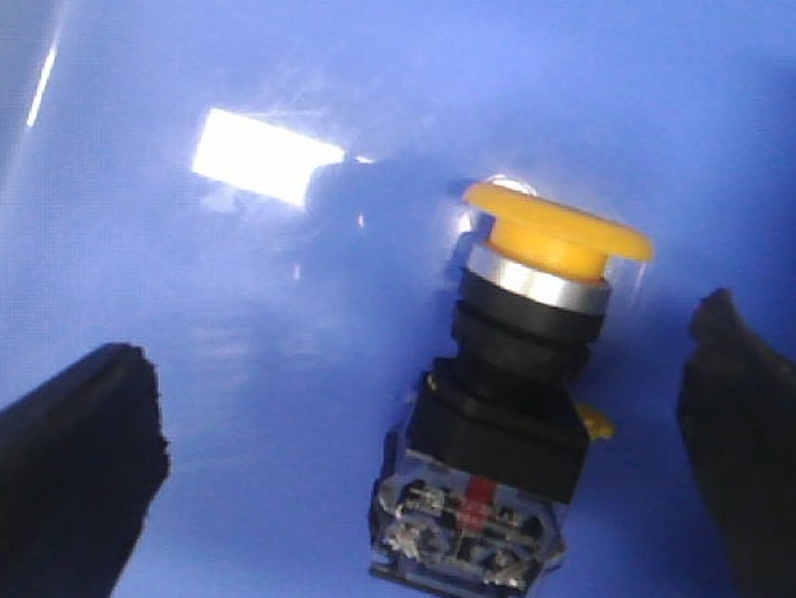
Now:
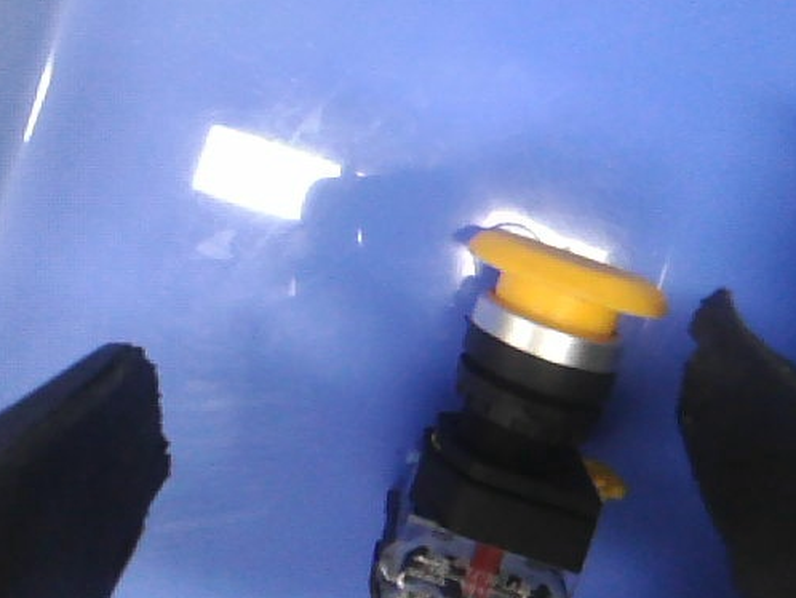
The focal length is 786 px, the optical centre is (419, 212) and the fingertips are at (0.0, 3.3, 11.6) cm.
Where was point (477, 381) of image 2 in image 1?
[471, 323]
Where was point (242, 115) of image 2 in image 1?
[241, 97]
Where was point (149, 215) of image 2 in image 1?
[150, 202]
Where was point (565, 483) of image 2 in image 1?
[554, 419]
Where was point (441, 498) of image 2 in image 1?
[438, 433]
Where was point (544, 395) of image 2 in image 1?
[535, 335]
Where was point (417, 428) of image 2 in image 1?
[415, 375]
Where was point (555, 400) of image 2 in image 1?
[546, 340]
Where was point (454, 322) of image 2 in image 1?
[451, 274]
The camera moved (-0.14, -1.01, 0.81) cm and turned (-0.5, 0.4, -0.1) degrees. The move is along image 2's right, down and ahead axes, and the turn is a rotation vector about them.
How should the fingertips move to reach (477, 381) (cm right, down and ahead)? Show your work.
Match in image 1: (471, 323)
Lens distortion: small
Corrected for the turn = (471, 323) rotated by (0.5, -0.4, 0.1) degrees = (465, 316)
Shift in y = 316 − 381 = -65 px
Pixels from centre = 316 − 212 = 104 px
Depth = (focal length × move down − pixels from centre × move ahead) ÷ shift = (786 × (-1.01) − 104 × 0.81) ÷ (-65) = (-793.86 − 84.24) ÷ (-65) = -878.1 ÷ (-65) = 13.5 cm
Right of the camera = (x − centre x) × depth ÷ focal length = (477 − 419) × 13.5 ÷ 786 = 1.0 cm
Down from the camera = (y − centre y) × depth ÷ focal length = (381 − 212) × 13.5 ÷ 786 = 2.9 cm
Offset = (right, down, depth) − fingertips = (1.0, 2.9, 13.5) − (0.0, 3.3, 11.6) = (1.0, -0.4, 1.9) cm
Would closing now pinch that exact spot? no
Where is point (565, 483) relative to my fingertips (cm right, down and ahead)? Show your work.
Match in image 1: (554, 419)
Lens distortion: small
Corrected for the turn = (554, 419) rotated by (0.5, -0.4, 0.1) degrees = (548, 412)
Shift in y = 412 − 483 = -71 px
Pixels from centre = 412 − 212 = 200 px
Depth = (focal length × move down − pixels from centre × move ahead) ÷ shift = (786 × (-1.01) − 200 × 0.81) ÷ (-71) = (-793.86 − 162) ÷ (-71) = -955.86 ÷ (-71) = 13.5 cm
Right of the camera = (x − centre x) × depth ÷ focal length = (565 − 419) × 13.5 ÷ 786 = 2.5 cm
Down from the camera = (y − centre y) × depth ÷ focal length = (483 − 212) × 13.5 ÷ 786 = 4.7 cm
Offset = (right, down, depth) − fingertips = (2.5, 4.7, 13.5) − (0.0, 3.3, 11.6) = (2.5, 1.4, 1.9) cm
Would closing now pinch that exact spot? maybe
